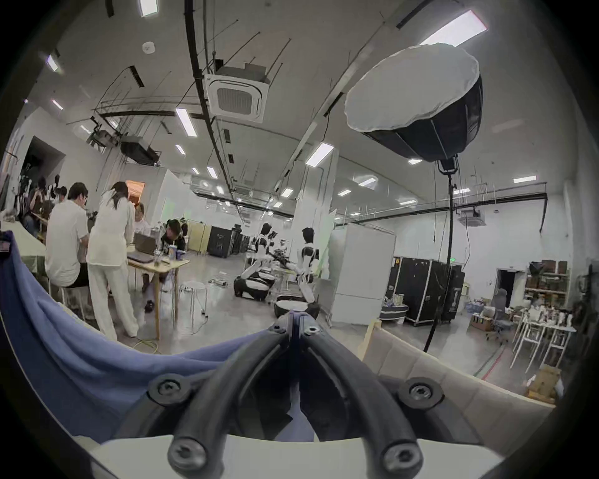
Q: What's the distance from my viewpoint to the point at column 389, row 305?
A: roughly 10.3 ft
Q: Estimate, in the real 3D scene, the distance from the point at column 331, row 233 to the point at column 214, row 253.
A: roughly 16.6 ft
Q: Going by depth from the camera, is the point at column 214, row 253 the nearer one relative to the point at column 272, row 195? Write 1 for yes and 0 for no.
A: 1
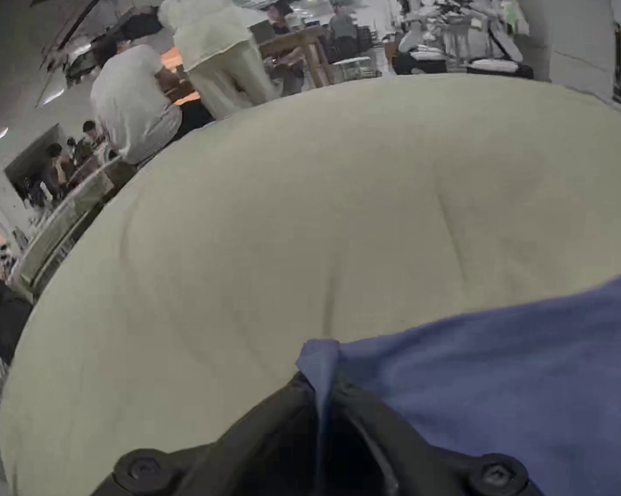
Q: What's the distance from my viewpoint to the point at column 501, row 94?
A: roughly 1.1 ft
Q: Estimate, in the real 3D scene, the distance from the point at column 333, row 68 to the point at column 248, row 214.
A: roughly 6.9 ft
Q: Going by depth from the camera, is the point at column 333, row 68 the nearer one relative to the point at column 218, row 349? Write 1 for yes and 0 for no.
A: 0
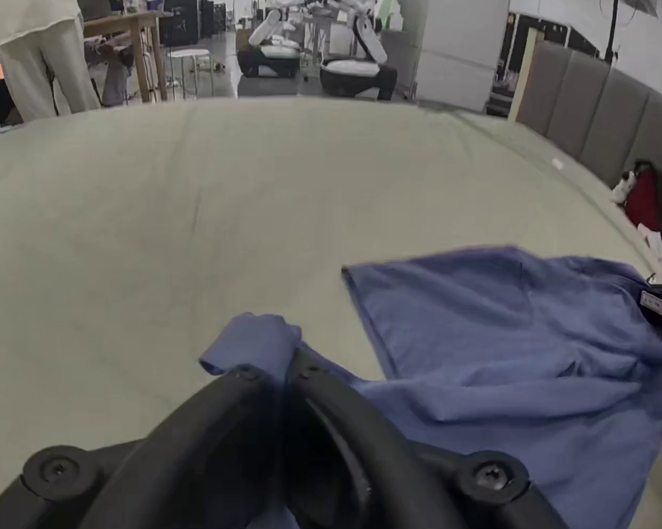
Q: What's the distance from my viewpoint to the point at column 315, row 26?
A: roughly 9.1 ft
Q: Estimate, in the real 3D scene, the distance from the point at column 145, row 336 to the point at column 130, row 99.
A: roughly 9.0 ft
Q: Going by depth from the camera, is the point at column 145, row 336 the nearer one relative to the point at column 130, row 99? Write 1 for yes and 0 for no.
A: 1
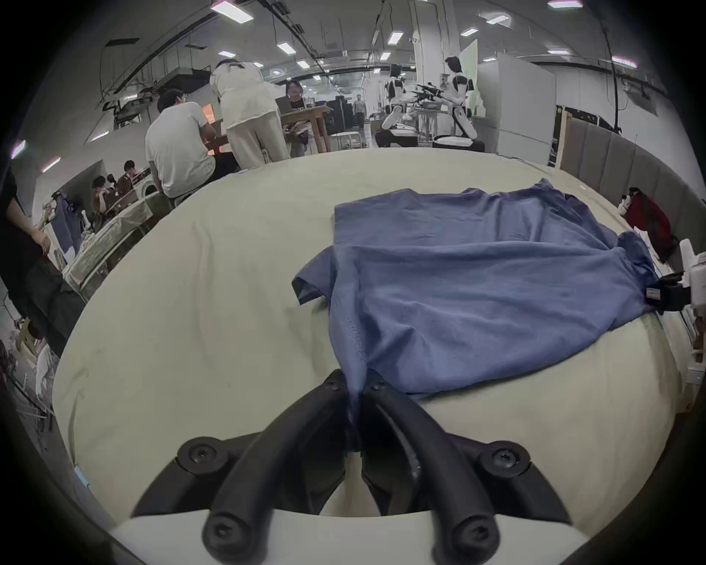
Q: What's the distance from my viewpoint to the point at column 388, row 205?
A: roughly 1.0 ft
Q: Estimate, in the real 3D scene, the distance from the point at column 268, row 187 to the point at column 520, row 170.
A: roughly 2.8 ft
Q: Going by depth from the camera, is the point at column 174, row 318 the nearer one relative to the point at column 520, row 170? Write 1 for yes and 0 for no.
A: 1
